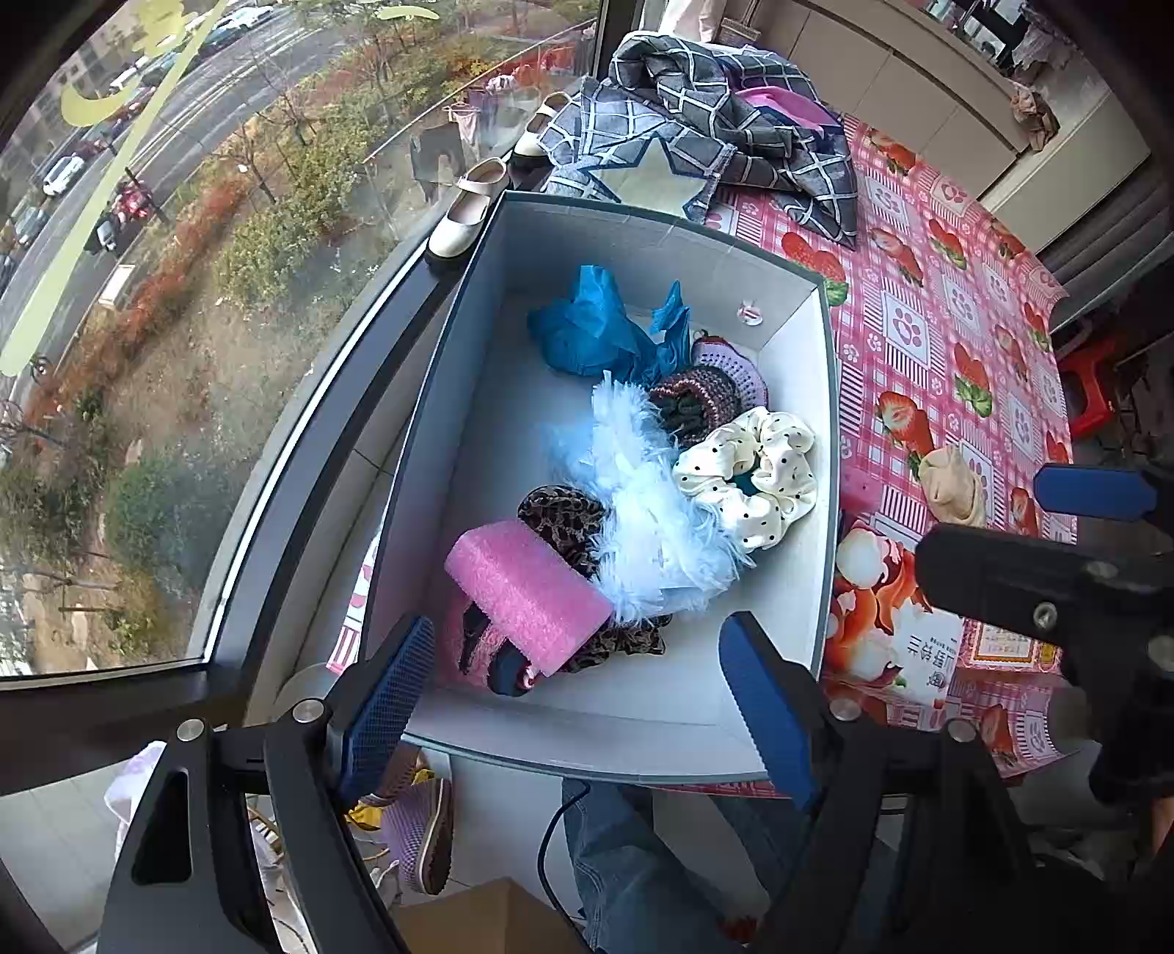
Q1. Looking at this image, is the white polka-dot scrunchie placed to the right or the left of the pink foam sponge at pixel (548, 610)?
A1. right

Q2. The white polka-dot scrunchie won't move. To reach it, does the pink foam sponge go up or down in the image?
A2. up

